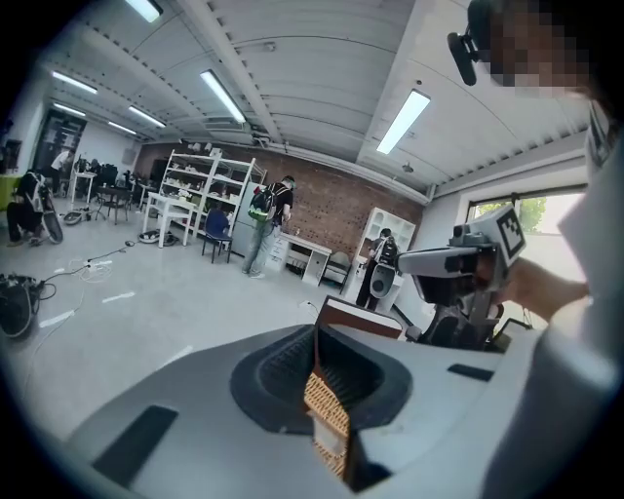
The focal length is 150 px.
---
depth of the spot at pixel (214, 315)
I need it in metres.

1.18

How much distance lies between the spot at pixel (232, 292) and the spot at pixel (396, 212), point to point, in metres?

3.61

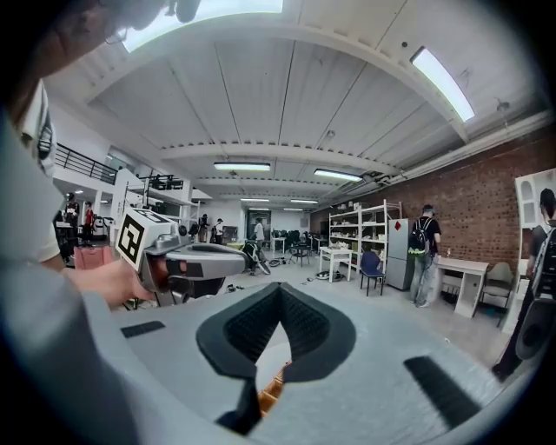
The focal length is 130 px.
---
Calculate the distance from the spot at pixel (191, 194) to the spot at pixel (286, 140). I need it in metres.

3.44

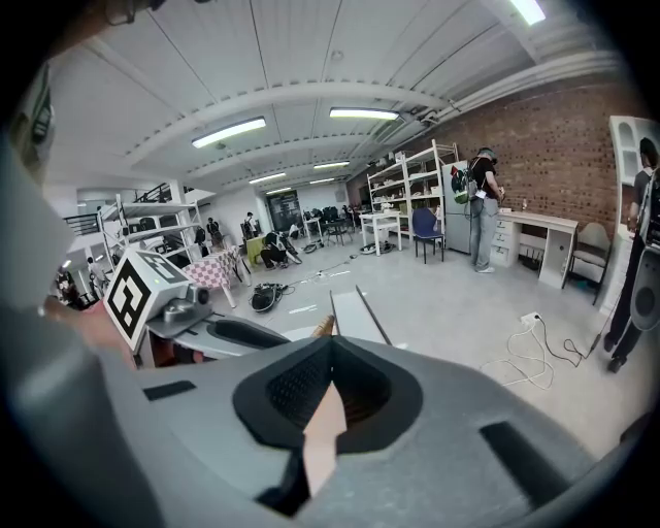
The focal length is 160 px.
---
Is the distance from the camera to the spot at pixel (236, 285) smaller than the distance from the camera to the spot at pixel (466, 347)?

nope

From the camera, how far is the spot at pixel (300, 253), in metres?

4.36

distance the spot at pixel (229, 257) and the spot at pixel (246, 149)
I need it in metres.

2.79

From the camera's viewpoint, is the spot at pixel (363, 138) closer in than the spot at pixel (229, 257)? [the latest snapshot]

nope

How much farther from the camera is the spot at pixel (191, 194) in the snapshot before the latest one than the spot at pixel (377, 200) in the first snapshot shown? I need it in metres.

0.62

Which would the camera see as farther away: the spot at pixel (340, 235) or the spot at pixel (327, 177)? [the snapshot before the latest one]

spot at pixel (340, 235)

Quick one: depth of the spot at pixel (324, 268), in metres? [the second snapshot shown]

4.06

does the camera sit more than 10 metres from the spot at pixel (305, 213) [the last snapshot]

nope

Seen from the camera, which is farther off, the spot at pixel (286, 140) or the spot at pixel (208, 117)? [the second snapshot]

spot at pixel (286, 140)

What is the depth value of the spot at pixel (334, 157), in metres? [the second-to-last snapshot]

2.50

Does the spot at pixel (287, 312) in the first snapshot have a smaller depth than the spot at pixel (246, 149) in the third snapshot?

yep

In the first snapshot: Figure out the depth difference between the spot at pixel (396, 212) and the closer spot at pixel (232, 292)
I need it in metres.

1.52

